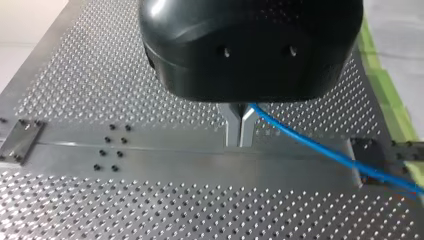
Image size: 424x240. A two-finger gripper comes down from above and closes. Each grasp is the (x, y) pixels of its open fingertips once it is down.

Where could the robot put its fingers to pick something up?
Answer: [[334, 173], [341, 145]]

